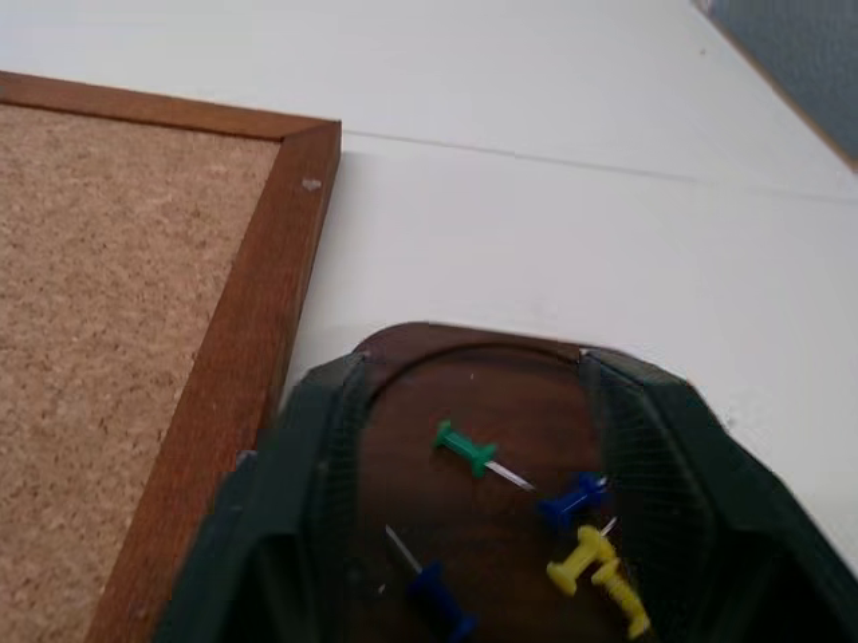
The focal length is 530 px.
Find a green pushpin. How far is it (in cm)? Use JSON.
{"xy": [448, 438], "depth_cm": 13.5}
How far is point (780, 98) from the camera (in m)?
0.31
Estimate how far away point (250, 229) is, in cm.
15.7
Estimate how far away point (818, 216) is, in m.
0.23
